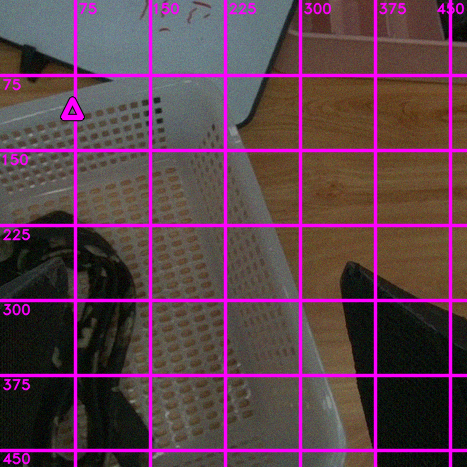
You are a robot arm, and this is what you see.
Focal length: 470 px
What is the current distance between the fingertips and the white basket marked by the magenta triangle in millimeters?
289 mm
